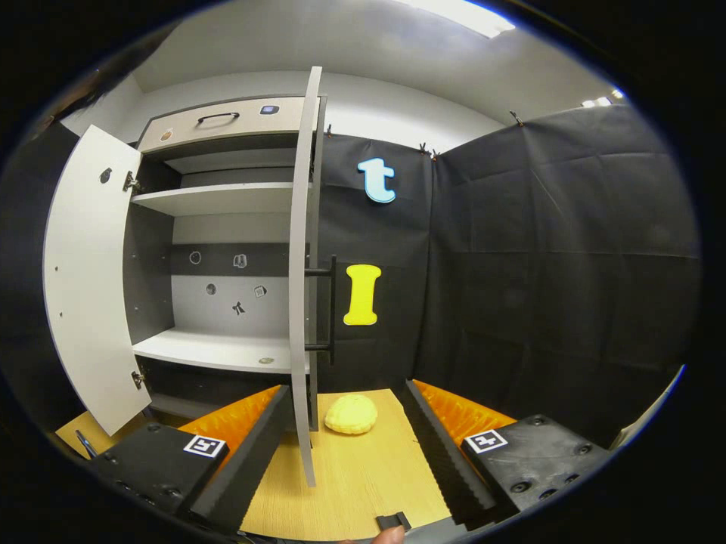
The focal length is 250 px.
Input: How far is the point at (393, 285) from me, looking through this camera?
Output: 116.7cm
Input: For the point at (264, 258) and the point at (435, 273), whose distance to the camera is larger?
Output: The point at (435, 273)
Input: Is the point at (223, 145) located more distant from the camera compared to the point at (405, 266)?
Output: No
Input: camera to the point at (482, 190) distance pls
Output: 94.2cm
Input: How far away from the viewer does the point at (389, 290) sit?
Output: 116.2cm
Input: How far is the point at (389, 290) away from the point at (264, 258)?
Output: 62.7cm
